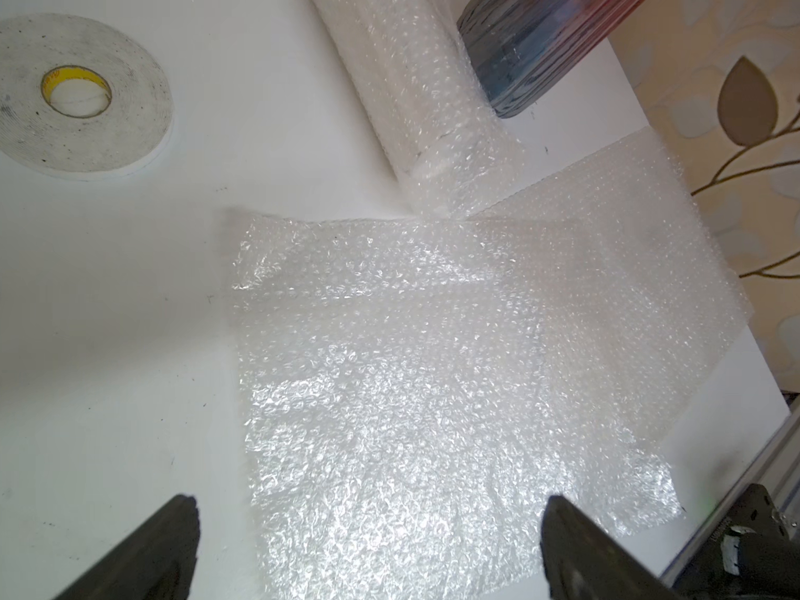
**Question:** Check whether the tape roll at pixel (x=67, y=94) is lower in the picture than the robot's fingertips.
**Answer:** no

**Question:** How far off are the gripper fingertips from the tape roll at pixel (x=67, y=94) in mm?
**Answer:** roughly 340 mm

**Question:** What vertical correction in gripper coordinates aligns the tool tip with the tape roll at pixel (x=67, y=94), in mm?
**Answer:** 105 mm up

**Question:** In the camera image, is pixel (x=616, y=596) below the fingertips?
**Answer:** yes

